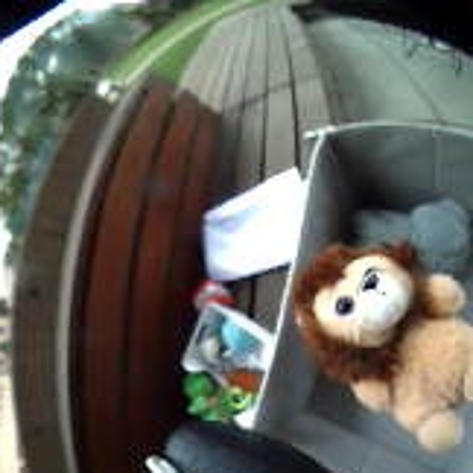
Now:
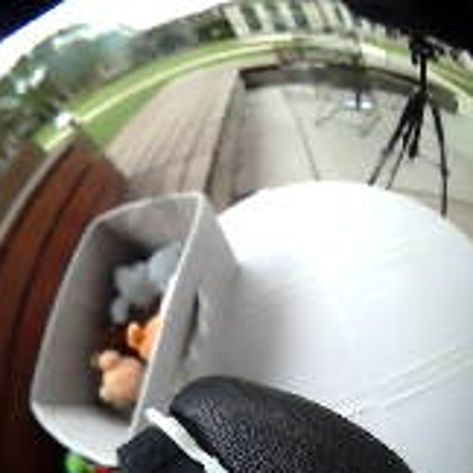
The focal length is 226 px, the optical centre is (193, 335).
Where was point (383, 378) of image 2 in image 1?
out of view
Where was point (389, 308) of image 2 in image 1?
out of view
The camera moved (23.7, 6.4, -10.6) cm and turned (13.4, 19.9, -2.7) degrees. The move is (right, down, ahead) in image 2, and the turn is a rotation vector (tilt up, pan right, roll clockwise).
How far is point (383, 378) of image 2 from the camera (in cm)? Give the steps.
In image 1: out of view, so can't triangulate
Estimated depth: about 25.5 cm
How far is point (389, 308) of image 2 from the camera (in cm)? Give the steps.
In image 1: out of view, so can't triangulate
Estimated depth: about 26.9 cm
